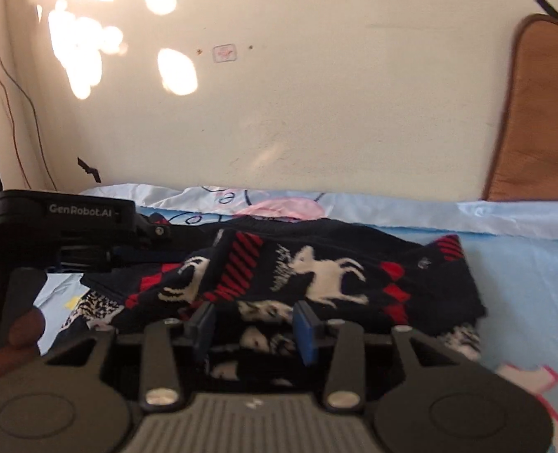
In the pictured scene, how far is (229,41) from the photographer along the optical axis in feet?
1.00

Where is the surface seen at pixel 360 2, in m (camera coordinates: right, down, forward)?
(0.085, -0.223, 0.242)

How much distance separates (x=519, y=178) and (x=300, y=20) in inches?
11.33

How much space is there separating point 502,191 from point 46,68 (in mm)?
736

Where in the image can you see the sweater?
(341,276)

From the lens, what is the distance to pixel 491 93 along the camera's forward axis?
9.52 inches

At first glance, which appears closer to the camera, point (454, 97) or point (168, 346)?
point (168, 346)

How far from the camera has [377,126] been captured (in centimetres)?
30.9

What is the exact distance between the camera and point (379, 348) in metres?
0.08

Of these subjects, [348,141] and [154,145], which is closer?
[348,141]

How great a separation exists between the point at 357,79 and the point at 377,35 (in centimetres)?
5.3

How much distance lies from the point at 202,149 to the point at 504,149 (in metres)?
0.37

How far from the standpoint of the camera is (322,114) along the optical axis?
12.67 inches

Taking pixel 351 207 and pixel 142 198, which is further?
pixel 142 198

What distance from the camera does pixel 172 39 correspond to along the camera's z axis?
319mm

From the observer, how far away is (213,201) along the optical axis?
1.372 ft

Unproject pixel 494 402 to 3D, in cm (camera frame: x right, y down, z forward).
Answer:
(4.8, 3.7, 4.7)

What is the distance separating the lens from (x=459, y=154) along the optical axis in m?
0.29
